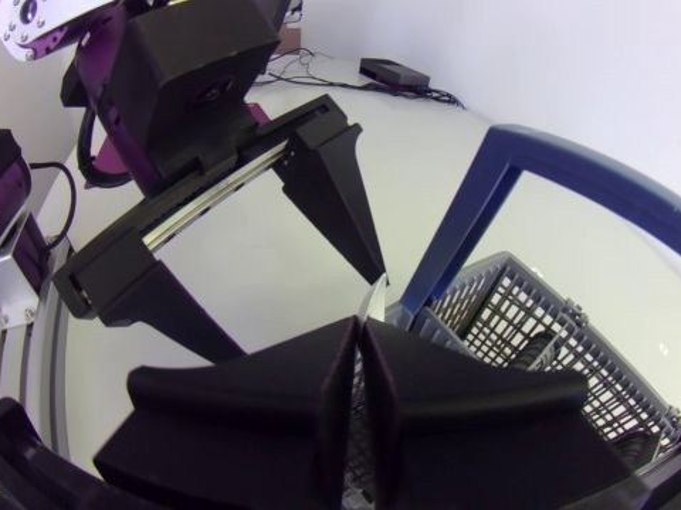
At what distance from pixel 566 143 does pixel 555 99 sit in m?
0.715

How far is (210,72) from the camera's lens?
0.075 metres

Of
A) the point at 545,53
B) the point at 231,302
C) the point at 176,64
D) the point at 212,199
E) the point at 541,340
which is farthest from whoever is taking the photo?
the point at 545,53

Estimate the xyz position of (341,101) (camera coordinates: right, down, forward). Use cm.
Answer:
(-0.2, -37.1, 71.6)

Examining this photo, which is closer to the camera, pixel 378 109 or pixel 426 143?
pixel 426 143

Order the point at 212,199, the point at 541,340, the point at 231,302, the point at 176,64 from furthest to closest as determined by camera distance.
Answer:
the point at 231,302 → the point at 541,340 → the point at 212,199 → the point at 176,64

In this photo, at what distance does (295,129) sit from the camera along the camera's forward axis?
141 millimetres

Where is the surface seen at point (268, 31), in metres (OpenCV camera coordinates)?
(-0.023, -0.068, 0.080)

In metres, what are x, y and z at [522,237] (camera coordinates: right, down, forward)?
(0.247, -0.022, 0.389)

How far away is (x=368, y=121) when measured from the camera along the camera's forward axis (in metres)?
0.630

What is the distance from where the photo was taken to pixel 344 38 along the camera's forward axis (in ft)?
4.203

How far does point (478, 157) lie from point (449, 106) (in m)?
0.858

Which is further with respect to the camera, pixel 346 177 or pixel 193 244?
pixel 193 244

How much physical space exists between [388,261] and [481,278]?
0.164m

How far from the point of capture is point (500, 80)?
668mm

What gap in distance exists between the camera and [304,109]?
0.511 feet

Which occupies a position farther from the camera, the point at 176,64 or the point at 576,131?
the point at 576,131

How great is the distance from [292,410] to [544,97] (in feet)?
2.665

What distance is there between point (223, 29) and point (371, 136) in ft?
1.739

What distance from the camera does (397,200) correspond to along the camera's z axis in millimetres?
419

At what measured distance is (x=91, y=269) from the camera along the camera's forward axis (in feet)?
0.289

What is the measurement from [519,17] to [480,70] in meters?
0.202

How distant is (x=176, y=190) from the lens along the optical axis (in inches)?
4.42
